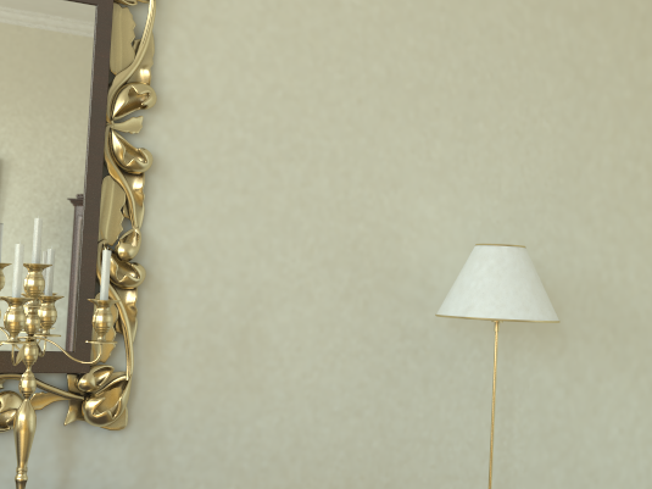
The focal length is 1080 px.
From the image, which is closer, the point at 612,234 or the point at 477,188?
the point at 477,188

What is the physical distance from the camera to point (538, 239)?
3777 mm

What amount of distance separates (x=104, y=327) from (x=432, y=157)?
4.46 feet

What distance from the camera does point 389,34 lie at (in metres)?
3.50

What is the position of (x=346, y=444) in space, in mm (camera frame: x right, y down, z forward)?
(66, 628, 3409)

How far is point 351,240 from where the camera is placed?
342 centimetres

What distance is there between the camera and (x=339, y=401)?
3.40 metres

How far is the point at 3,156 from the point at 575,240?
79.3 inches

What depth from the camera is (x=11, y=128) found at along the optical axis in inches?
114

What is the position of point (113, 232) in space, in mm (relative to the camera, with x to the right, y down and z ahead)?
(-587, -34, 3027)

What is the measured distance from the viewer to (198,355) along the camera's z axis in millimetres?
3179

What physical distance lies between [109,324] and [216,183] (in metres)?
0.69

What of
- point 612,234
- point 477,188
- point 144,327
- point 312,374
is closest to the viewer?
point 144,327

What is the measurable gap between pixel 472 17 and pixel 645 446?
1.72m

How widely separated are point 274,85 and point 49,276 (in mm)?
919

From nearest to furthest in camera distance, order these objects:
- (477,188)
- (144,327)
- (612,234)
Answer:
(144,327) → (477,188) → (612,234)

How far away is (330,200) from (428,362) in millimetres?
639

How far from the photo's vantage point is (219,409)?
126 inches

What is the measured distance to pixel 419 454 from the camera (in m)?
3.54

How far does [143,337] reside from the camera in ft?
10.2

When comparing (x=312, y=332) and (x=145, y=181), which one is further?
(x=312, y=332)

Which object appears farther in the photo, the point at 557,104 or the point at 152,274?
the point at 557,104

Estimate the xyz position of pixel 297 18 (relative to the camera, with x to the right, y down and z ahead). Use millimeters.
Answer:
(-86, -698, 3341)
